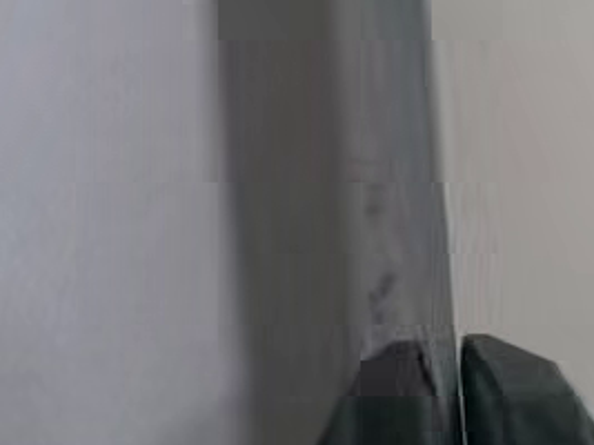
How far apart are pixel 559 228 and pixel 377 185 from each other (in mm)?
24

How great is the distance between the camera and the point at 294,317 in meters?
0.10

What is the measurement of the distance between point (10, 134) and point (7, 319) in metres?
0.03

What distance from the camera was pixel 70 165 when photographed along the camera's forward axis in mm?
109

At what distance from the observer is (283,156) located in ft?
0.36

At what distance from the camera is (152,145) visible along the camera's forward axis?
11.0 cm

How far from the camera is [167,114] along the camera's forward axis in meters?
0.11

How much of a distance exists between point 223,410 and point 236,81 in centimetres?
4.1

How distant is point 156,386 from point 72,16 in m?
0.05

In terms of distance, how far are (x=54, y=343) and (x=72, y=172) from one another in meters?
0.02

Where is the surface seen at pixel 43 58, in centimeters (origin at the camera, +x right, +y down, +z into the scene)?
(-3.2, -2.1, 11.7)

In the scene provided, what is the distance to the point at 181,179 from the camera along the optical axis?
0.352 ft

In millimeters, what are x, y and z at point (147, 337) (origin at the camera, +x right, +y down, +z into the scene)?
(-17, 13, 100)

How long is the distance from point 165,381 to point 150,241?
1.7cm

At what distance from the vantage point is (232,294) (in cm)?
10.3

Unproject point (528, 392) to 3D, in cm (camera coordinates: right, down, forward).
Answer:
(2.0, 1.5, 7.4)

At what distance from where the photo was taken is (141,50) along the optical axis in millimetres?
115

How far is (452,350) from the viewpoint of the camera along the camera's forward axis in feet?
0.31
